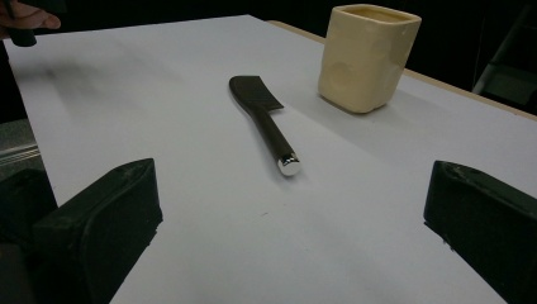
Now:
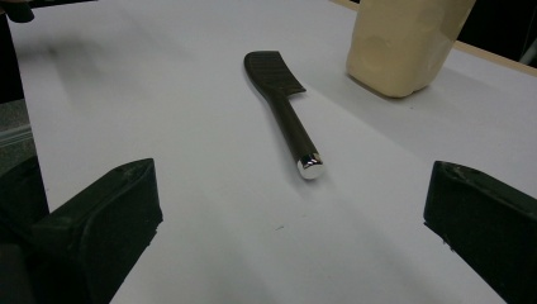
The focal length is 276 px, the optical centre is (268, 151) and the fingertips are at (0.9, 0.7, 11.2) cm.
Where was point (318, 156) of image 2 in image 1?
[295, 155]
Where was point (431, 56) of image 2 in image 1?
[385, 78]
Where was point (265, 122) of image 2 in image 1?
[249, 132]
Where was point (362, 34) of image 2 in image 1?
[329, 61]
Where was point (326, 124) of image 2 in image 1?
[301, 134]
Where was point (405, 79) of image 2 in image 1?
[366, 97]
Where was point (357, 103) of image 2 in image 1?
[328, 117]
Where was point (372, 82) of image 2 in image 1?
[340, 101]
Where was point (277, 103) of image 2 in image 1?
[259, 116]
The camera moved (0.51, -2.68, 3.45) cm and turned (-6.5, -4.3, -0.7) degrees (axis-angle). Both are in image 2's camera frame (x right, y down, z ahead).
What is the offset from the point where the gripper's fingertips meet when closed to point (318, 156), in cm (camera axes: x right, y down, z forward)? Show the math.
In image 1: (295, 155)
Lens distortion: small
Without the rotation = (295, 155) rotated by (6.5, 4.3, 0.7) degrees = (316, 124)
Disparity in y = 124 - 156 = -32 px
Pixels from centre = 124 - 151 = -27 px
Depth = (focal length × move down - pixels from centre × move ahead) / disparity = (276 × (-2.68) - (-27) × 3.45) / (-32) = (-739.68 - (-93.15)) / (-32) = -646.53 / (-32) = 20.2 cm
Right of the camera = (x - centre x) × depth / focal length = (318 - 268) × 20.2 / 276 = 3.7 cm
Down from the camera = (y - centre y) × depth / focal length = (156 - 151) × 20.2 / 276 = 0.4 cm
From the fingertips = (right, down, depth) - fingertips = (3.7, 0.4, 20.2) - (0.9, 0.7, 11.2) = (2.8, -0.3, 9.0) cm
Is that point where the fingertips would close? no
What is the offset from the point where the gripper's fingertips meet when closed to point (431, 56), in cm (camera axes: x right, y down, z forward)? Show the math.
In image 1: (385, 78)
Lens distortion: small
Without the rotation = (385, 78) rotated by (6.5, 4.3, 0.7) degrees = (417, 42)
Disparity in x = 417 - 431 = -14 px
Pixels from centre = 417 - 268 = 149 px
Depth = (focal length × move right - pixels from centre × move ahead) / disparity = (276 × 0.51 - 149 × 3.45) / (-14) = (140.76 - 514.05) / (-14) = -373.29 / (-14) = 26.7 cm
Right of the camera ≈ 16.0 cm
Down from the camera ≈ -9.3 cm
From the fingertips = (right, down, depth) - fingertips = (16.0, -9.3, 26.7) - (0.9, 0.7, 11.2) = (15.1, -10.0, 15.5) cm
Is that point where the fingertips would close? no
